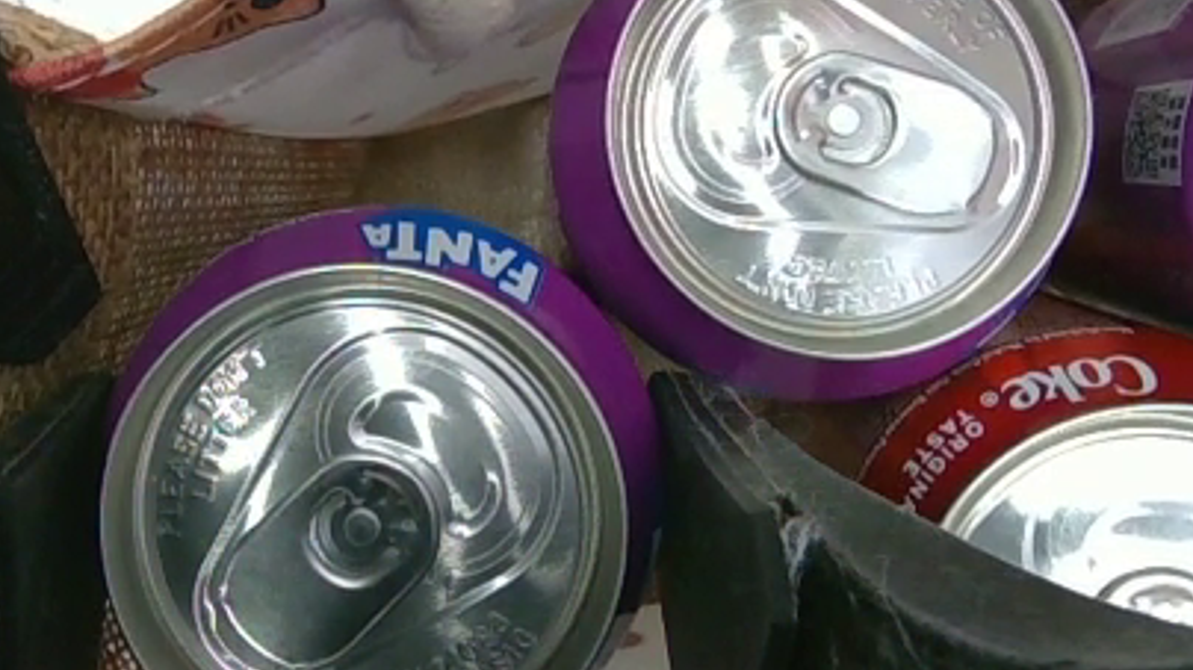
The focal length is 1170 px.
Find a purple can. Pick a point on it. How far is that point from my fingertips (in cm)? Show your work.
Where the fingertips would meet: at (389, 393), depth ≈ 14.9 cm
Purple can: at (822, 140), depth ≈ 13.2 cm
Ahead = object depth - fingertip depth = 13.2 - 14.9 = -1.7 cm
Right of the fingertips ≈ 5.0 cm
Down from the fingertips ≈ -3.1 cm
Total distance = √(ahead² + right² + down²) = √((-1.7)² + 5.0² + (-3.1)²) = 6.1 cm
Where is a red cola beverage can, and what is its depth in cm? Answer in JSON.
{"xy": [1129, 464], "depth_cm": 12.9}
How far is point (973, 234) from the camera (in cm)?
13.0
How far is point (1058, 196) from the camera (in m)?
0.13
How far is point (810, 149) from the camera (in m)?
0.13
